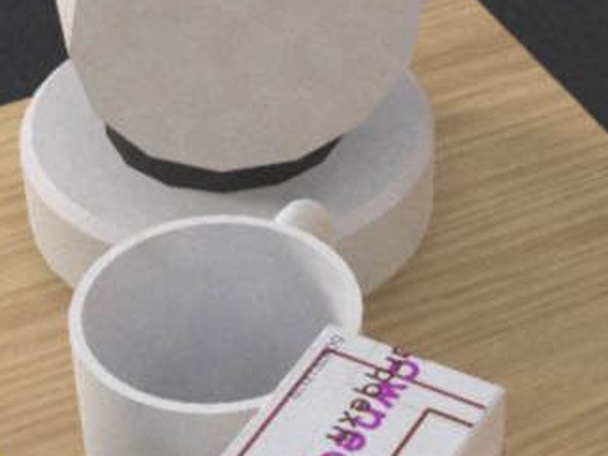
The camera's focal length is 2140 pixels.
Query: Range to the surface at 144,334, in inches?
Result: 22.2
Query: How far away does the surface at 93,34 sit from the point where this was shot, in inches?
Result: 22.2
Query: Need depth of the surface at 147,253 from the camera. (in inches)
Result: 21.6
